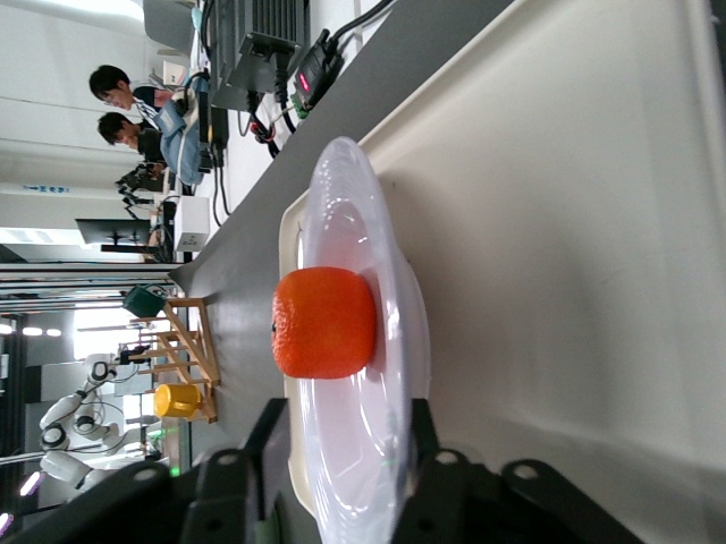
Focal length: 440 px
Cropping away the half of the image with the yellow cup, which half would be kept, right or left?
right
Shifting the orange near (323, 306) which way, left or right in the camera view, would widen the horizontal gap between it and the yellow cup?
right
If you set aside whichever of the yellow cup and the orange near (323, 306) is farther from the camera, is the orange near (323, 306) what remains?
yes
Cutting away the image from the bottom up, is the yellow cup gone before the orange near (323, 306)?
yes
